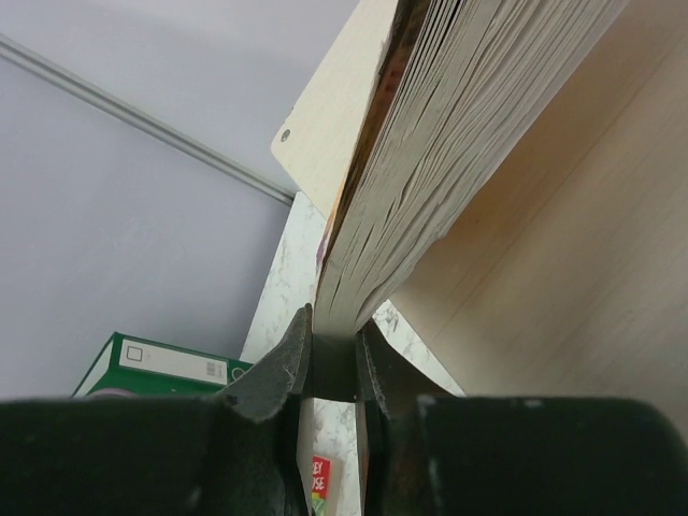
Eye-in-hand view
Please determine how far apart the spot at (258, 204) and the spot at (622, 371) are. Measure in centimeters. -> 99.7
Is distance camera to the spot at (447, 200) smaller than 5.7 centimeters? Write 1 for yes and 0 for no. -> 0
Estimate the real-world distance between the spot at (79, 49) and the spot at (447, 200). Measure in centimeters. -> 79.7
i need the depth for the spot at (267, 49)
Measure in centimeters. -> 53.0
Guess how far the spot at (79, 49) is from the lens. Measure in centimeters. -> 67.2
Is the spot at (258, 204) or is the spot at (670, 318) the farther one from the camera? -> spot at (258, 204)
Is it the case that the spot at (622, 371) is closer to the camera than the spot at (292, 402)? Write 1 for yes and 0 for no. -> 0
